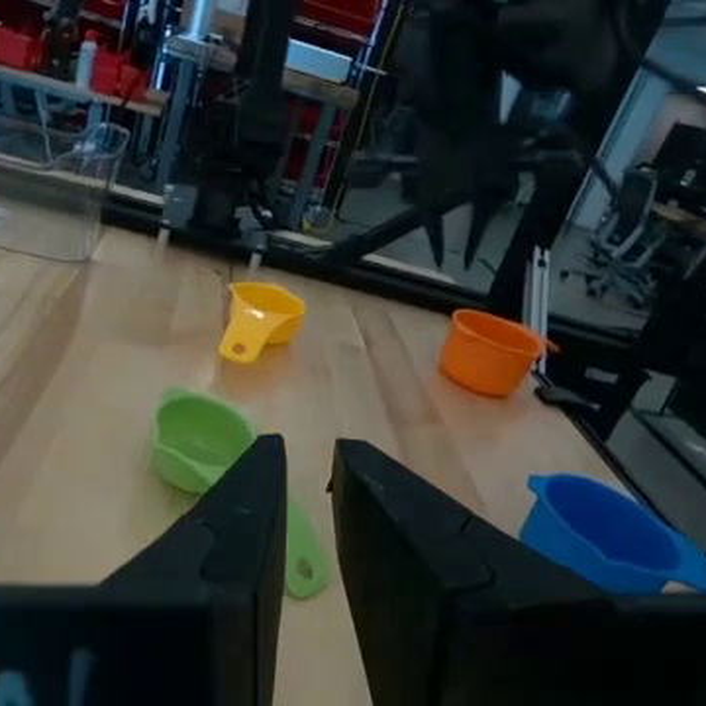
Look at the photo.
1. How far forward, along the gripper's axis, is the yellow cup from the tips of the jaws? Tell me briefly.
16.2 in.
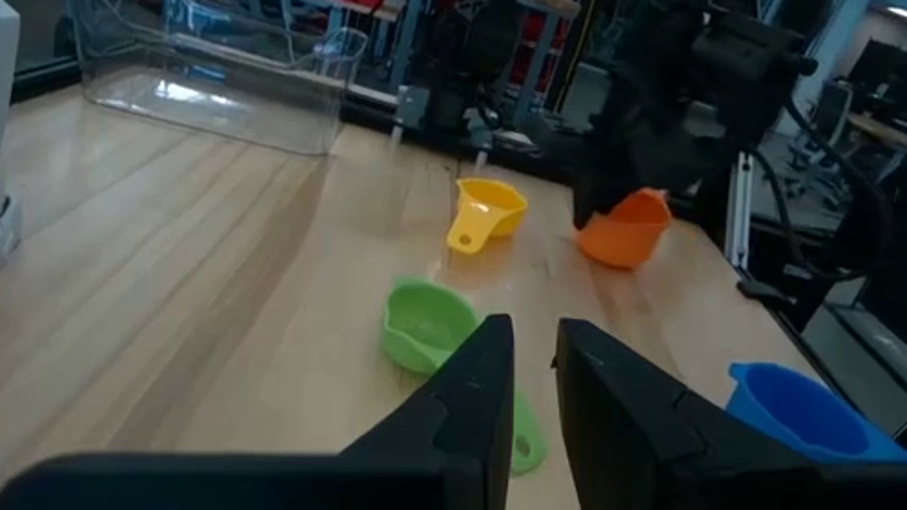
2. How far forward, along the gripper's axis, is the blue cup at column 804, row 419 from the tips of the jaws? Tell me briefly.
9.1 in.
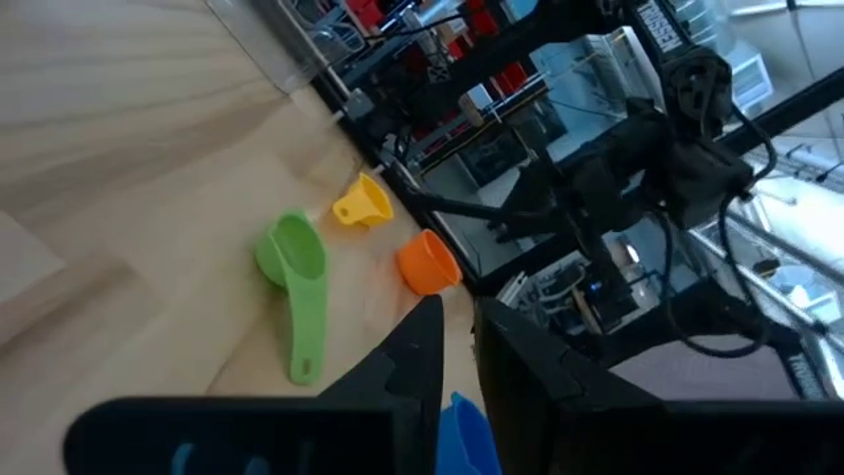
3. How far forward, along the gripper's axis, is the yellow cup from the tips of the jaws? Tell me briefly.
15.5 in.
